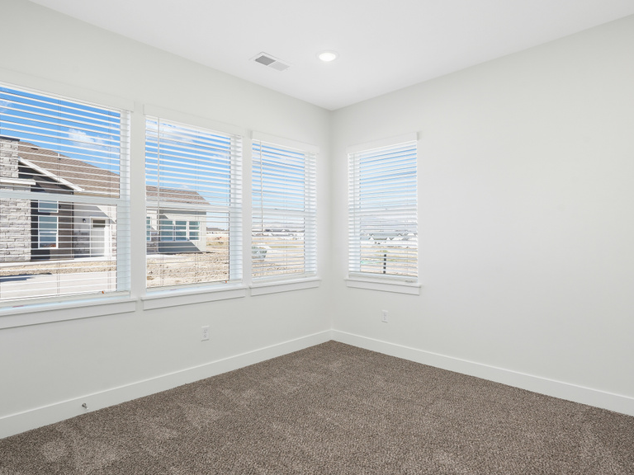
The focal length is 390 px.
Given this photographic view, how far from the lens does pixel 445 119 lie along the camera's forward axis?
11.6 ft

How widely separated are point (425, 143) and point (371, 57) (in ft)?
3.20

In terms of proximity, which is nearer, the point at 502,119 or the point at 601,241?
the point at 601,241

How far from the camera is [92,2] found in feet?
8.31

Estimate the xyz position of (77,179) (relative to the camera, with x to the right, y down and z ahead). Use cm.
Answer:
(-166, -41, 275)

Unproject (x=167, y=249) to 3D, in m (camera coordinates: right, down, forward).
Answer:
(-1.23, 0.10, 3.22)

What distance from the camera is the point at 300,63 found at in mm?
3324

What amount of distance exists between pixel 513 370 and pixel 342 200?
2409 mm

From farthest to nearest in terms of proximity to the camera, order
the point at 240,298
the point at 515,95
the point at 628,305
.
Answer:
the point at 240,298 → the point at 515,95 → the point at 628,305

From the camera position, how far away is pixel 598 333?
271 cm

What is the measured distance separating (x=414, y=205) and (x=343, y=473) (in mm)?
2524

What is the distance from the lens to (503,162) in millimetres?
3176

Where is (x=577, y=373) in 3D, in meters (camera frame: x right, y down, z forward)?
(1.94, 1.02, 2.80)

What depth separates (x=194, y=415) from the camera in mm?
2676

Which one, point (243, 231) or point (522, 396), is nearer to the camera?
point (522, 396)

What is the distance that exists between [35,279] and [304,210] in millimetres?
2503

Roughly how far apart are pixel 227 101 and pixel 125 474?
293 cm

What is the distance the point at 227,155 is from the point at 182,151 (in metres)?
0.44

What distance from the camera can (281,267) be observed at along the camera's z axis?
4.13m

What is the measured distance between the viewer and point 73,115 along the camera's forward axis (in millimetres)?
2735

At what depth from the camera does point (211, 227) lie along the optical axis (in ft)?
11.6

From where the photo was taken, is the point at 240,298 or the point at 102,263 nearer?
the point at 102,263

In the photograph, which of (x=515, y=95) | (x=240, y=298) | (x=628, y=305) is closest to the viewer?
(x=628, y=305)
